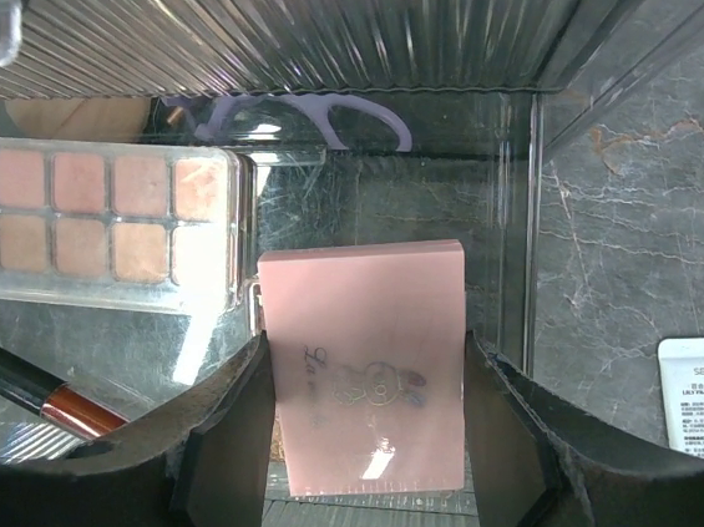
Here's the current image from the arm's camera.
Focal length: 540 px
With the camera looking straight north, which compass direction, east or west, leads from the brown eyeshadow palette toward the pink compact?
East
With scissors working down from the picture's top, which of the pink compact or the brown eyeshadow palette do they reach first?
The brown eyeshadow palette
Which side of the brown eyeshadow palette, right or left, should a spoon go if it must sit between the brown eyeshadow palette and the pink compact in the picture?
Right
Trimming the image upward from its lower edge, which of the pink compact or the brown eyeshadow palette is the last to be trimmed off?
The brown eyeshadow palette
